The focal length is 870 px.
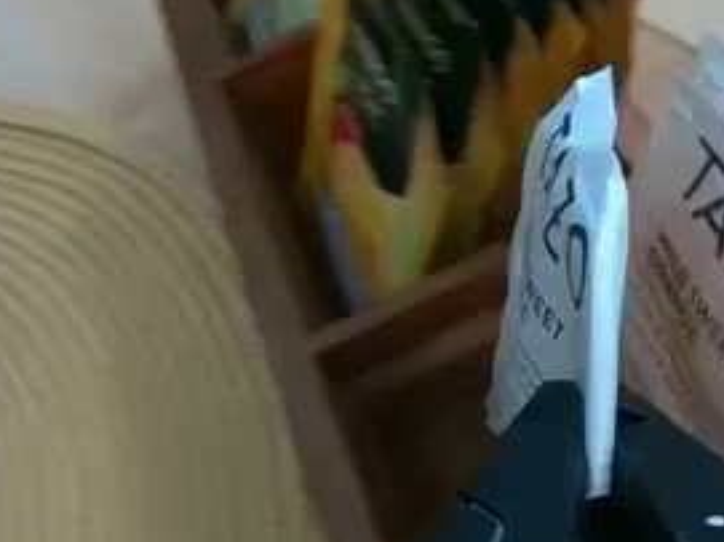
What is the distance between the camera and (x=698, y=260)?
111mm

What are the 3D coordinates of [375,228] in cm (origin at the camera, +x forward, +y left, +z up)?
(16.1, -0.3, 0.8)

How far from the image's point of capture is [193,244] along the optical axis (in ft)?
0.786

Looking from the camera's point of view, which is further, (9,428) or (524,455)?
(9,428)

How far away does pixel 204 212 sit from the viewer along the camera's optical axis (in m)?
0.245

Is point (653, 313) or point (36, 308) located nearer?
point (653, 313)

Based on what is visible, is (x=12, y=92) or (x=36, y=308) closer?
(x=36, y=308)

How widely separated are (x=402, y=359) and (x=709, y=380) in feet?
0.199

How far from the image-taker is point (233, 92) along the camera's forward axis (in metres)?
0.187

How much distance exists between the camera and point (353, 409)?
15.9 centimetres

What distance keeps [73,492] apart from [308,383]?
3.47 inches

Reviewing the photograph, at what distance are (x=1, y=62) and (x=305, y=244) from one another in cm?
19.1

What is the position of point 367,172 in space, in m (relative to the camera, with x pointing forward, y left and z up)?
(0.162, -0.002, 0.018)

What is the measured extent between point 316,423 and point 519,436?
0.204ft

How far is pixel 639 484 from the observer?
0.254ft

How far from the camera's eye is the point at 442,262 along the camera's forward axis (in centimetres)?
15.6

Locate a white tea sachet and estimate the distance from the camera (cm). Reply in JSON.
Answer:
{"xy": [565, 262], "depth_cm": 10.8}

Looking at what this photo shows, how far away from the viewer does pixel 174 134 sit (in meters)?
0.268
